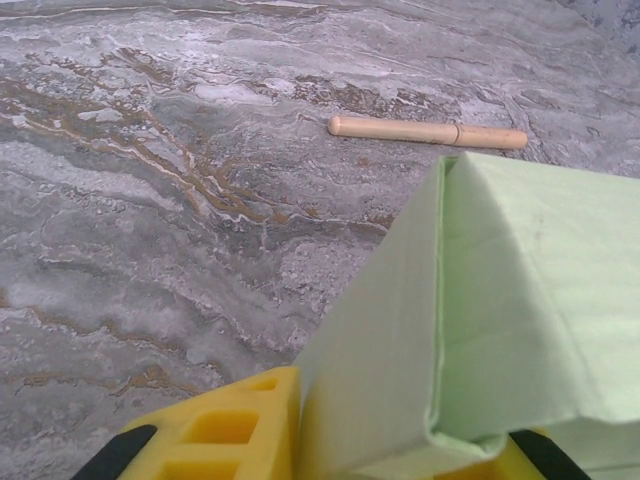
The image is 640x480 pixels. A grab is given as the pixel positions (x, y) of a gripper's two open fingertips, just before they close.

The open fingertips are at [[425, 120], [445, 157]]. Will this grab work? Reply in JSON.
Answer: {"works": true}

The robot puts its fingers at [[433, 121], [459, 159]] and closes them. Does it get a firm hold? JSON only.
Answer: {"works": true}

